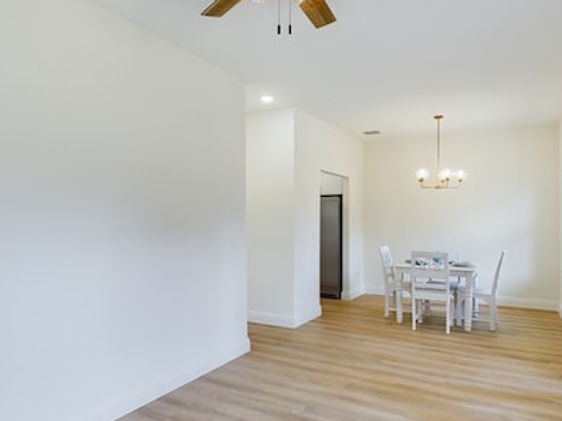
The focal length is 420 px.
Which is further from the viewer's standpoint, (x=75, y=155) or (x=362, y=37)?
(x=362, y=37)

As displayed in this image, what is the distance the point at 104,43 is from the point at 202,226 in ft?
5.33

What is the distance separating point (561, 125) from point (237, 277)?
5.10 meters

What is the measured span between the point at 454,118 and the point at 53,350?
5389 mm

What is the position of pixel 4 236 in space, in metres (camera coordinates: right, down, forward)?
(-1.48, 0.13, 2.26)

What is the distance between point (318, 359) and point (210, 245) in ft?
4.99

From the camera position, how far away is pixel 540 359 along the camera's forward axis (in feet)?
13.1

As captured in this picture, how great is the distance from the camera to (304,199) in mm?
5416

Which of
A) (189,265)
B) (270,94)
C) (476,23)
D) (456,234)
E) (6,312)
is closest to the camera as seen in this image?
(6,312)

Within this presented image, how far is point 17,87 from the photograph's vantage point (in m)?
2.32

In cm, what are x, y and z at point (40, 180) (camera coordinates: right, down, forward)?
(-140, -18, 243)

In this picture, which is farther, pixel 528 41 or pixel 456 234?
pixel 456 234

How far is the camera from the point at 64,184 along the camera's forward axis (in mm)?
2563

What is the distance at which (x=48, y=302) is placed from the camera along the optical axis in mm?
2478

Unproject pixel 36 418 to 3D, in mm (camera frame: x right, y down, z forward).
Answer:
(-1398, 1190, 2417)

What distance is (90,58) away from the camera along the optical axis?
272cm

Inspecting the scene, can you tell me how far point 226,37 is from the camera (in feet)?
10.4

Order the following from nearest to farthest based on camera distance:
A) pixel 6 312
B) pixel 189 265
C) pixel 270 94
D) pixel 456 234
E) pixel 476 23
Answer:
1. pixel 6 312
2. pixel 476 23
3. pixel 189 265
4. pixel 270 94
5. pixel 456 234

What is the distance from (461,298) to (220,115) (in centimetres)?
372

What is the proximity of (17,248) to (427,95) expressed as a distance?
13.6 feet

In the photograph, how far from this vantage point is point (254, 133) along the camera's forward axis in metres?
5.42

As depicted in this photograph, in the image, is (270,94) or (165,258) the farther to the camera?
(270,94)

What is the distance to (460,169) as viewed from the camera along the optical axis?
669 centimetres
